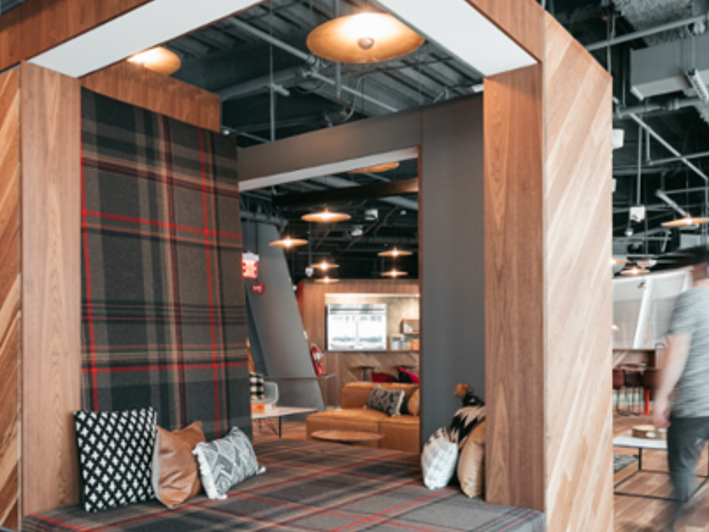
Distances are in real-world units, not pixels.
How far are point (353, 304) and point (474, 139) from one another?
14.1 meters

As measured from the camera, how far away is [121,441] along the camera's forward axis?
3.12 meters

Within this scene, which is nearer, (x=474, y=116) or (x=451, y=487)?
(x=451, y=487)

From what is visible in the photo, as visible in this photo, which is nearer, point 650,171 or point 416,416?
point 416,416

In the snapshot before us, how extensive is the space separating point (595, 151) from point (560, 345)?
1.27 m

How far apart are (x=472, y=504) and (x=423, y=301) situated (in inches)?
58.3

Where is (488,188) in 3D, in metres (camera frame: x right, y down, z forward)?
(0.65, -0.37, 3.52)

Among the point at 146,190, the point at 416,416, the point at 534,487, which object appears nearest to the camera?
the point at 534,487

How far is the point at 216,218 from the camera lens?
4.27m

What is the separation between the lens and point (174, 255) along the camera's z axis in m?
3.91

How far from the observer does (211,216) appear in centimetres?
423

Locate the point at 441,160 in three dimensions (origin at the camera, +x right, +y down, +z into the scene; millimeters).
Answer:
(528, -643, 4433)

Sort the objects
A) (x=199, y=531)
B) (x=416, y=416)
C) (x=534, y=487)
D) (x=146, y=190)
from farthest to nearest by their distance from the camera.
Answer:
(x=416, y=416)
(x=146, y=190)
(x=534, y=487)
(x=199, y=531)

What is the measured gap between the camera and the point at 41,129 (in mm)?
3156

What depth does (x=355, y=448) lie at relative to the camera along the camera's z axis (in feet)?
15.6

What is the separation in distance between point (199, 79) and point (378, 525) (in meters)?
5.25

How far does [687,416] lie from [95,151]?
145 inches

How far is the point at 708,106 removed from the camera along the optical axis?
6550 mm

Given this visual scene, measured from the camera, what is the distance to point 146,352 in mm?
3616

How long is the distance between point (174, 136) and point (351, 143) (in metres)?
1.39

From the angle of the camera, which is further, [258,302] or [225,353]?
[258,302]

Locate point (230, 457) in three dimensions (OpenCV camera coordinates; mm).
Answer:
(-652, 1005, 3490)

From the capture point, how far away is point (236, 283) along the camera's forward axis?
4.36 metres
